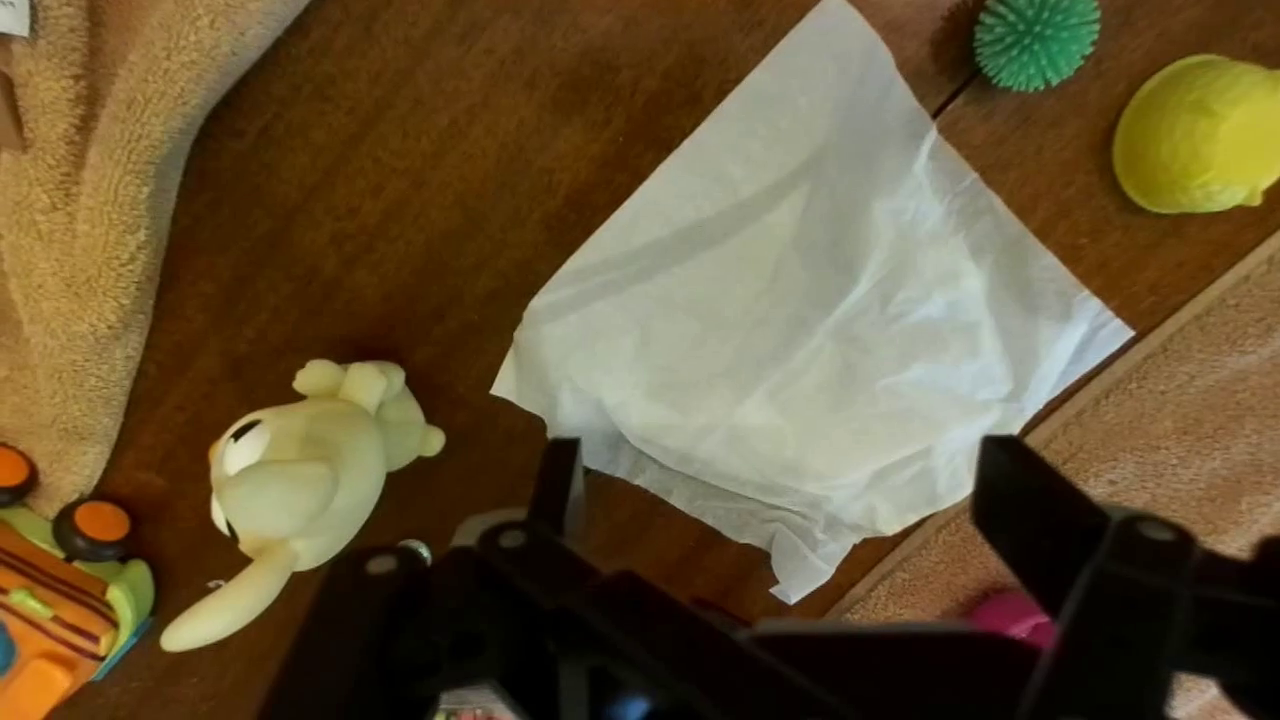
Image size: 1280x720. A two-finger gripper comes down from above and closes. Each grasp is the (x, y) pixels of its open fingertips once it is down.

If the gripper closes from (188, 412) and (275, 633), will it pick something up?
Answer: Yes

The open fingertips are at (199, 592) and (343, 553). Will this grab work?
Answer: Yes

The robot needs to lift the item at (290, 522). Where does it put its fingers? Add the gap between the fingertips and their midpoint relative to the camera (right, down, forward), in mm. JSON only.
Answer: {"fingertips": [[242, 381], [296, 642]], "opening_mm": 87, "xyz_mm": [-109, 45, 213]}

